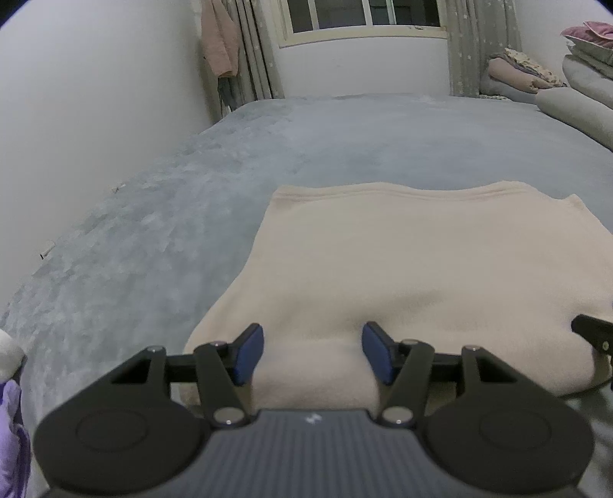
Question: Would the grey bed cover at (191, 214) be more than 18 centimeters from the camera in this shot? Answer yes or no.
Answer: yes

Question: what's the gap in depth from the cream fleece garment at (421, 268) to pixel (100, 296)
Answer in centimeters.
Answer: 5.2

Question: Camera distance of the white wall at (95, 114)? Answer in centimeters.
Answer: 88.6

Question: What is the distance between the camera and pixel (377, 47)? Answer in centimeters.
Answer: 164.9

